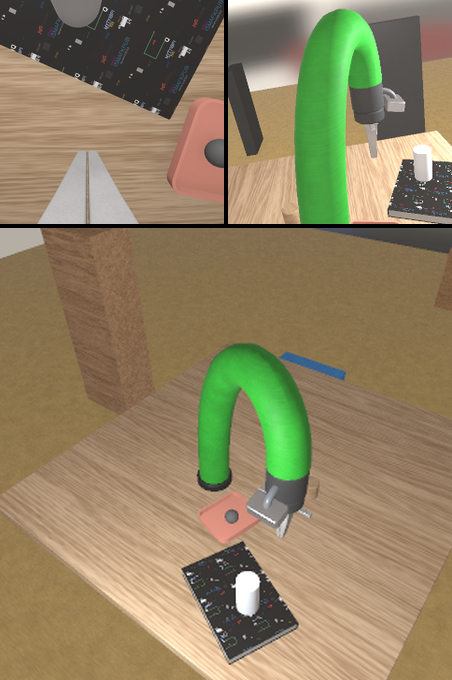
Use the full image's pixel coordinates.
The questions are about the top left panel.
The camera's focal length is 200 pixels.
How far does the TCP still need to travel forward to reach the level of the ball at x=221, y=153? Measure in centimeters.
around 8 centimeters
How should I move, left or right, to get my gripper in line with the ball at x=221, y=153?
right
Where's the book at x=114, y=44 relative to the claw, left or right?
right
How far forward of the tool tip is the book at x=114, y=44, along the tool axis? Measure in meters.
around 0.09 meters
